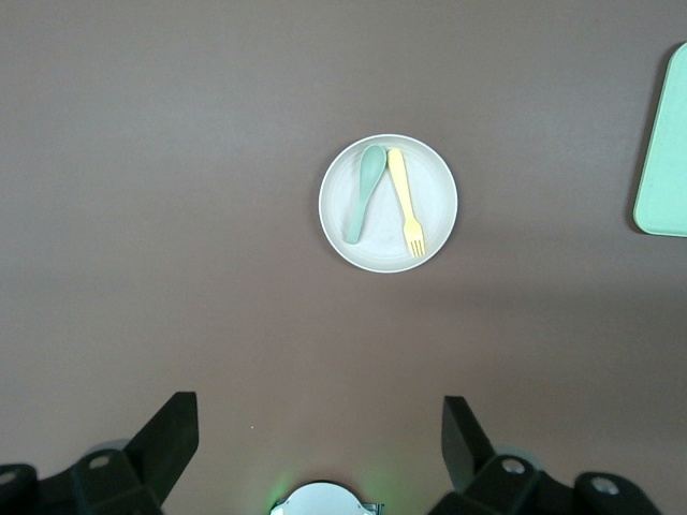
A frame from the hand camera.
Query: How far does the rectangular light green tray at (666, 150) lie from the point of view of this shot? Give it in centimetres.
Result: 59.2 cm.
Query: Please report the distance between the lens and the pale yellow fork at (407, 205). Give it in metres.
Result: 0.614 m.
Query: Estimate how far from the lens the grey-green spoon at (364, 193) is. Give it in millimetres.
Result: 609 mm.
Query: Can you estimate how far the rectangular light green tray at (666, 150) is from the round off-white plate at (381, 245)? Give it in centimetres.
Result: 42.9 cm.
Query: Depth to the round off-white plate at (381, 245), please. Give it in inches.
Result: 25.0 in.
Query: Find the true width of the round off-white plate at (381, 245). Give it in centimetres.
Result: 20.4 cm.
